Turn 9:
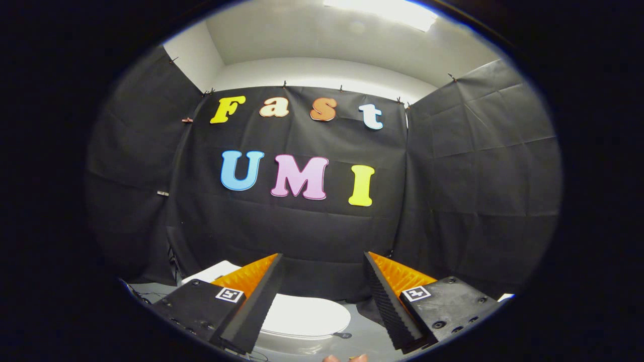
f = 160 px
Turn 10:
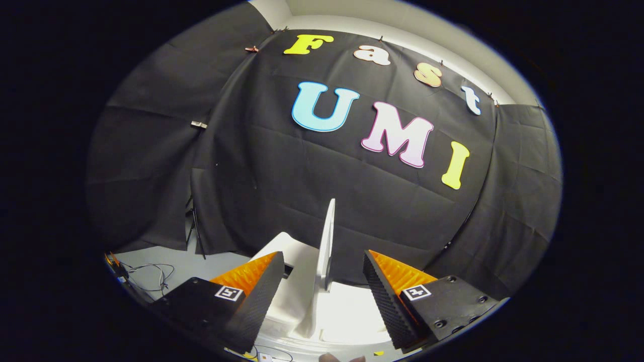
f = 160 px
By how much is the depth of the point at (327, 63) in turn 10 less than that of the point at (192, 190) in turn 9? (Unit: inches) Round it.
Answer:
9 inches
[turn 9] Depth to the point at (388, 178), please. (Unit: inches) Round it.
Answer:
43 inches
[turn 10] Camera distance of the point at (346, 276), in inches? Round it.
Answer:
38 inches
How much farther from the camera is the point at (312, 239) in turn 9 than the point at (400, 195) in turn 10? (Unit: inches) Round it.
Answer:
8 inches
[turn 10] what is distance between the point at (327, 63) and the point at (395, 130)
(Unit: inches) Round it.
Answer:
25 inches
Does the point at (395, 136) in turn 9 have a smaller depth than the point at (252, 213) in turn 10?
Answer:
No
